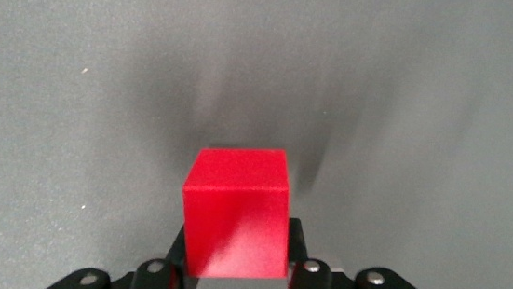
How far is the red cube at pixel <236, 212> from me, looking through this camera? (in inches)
About 4.8 in from the camera.
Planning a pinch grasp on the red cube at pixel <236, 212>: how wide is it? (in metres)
0.036 m, roughly.
